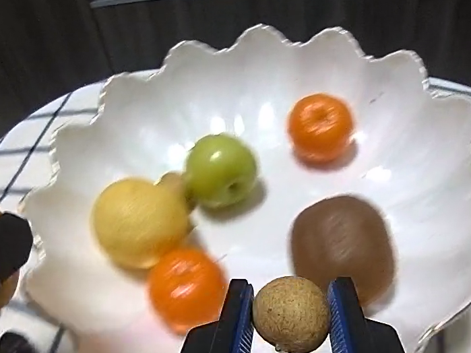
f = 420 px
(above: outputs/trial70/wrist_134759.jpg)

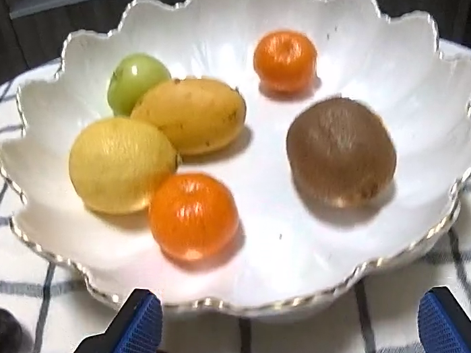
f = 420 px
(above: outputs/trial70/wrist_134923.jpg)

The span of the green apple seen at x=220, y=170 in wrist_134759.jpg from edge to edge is five centimetres.
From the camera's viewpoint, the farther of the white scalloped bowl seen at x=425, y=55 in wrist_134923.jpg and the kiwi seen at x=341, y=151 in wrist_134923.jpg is the white scalloped bowl.
